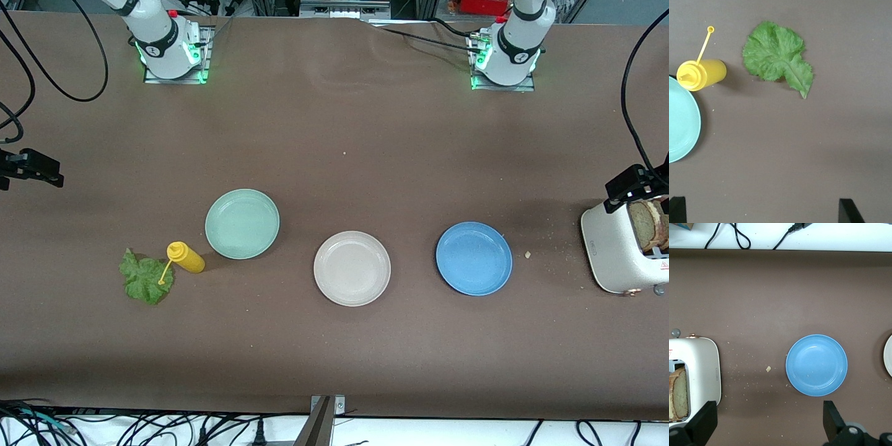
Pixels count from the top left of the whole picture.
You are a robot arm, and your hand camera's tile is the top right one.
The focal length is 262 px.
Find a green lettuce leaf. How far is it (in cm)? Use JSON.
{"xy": [779, 58], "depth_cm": 52.6}
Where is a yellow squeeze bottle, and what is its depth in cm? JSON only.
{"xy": [703, 74], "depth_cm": 40.9}
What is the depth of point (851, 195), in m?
0.591
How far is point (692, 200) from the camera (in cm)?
60.4
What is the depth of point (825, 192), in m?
0.591
